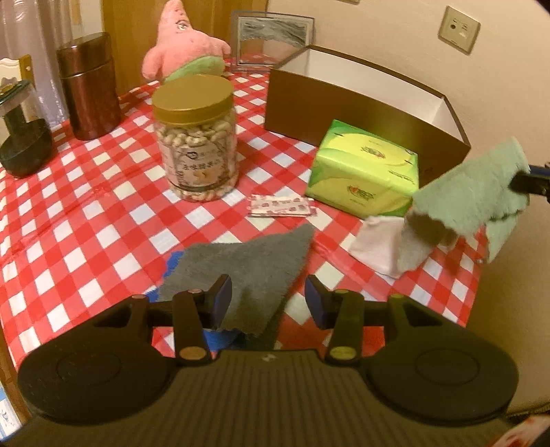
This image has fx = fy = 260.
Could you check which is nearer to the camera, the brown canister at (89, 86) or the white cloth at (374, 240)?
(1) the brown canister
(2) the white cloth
(2)
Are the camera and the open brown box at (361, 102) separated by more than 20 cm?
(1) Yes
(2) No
(1)
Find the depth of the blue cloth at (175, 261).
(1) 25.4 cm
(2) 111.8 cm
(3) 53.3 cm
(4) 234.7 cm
(1)
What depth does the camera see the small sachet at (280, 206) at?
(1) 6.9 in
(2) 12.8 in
(2)
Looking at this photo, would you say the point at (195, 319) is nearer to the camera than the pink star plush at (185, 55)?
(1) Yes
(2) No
(1)
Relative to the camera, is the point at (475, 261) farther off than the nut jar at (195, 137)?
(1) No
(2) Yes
(2)
